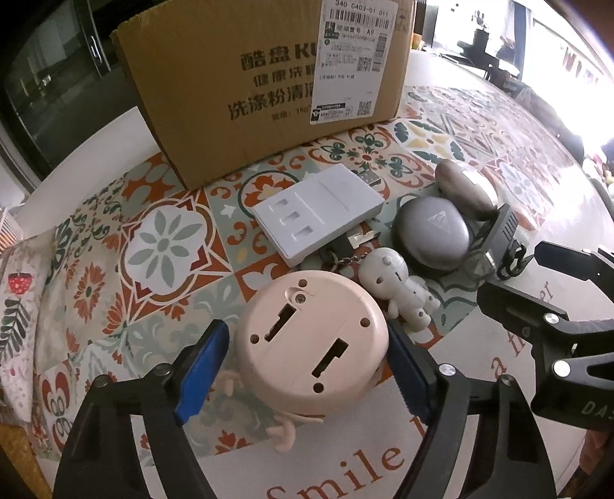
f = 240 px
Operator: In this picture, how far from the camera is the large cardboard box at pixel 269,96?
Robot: Approx. 13.8 cm.
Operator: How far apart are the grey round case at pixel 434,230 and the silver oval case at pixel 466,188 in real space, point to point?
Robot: Approx. 6.2 cm.
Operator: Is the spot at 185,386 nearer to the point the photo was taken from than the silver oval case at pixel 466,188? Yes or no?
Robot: Yes.
